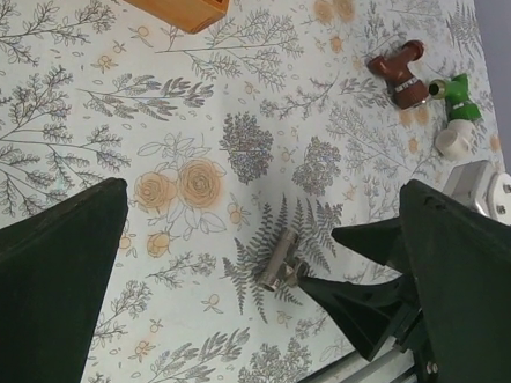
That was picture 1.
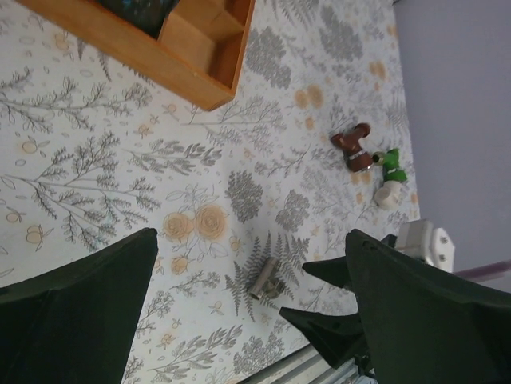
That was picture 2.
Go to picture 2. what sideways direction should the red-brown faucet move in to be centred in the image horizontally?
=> left
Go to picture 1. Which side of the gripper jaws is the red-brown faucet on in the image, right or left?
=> right
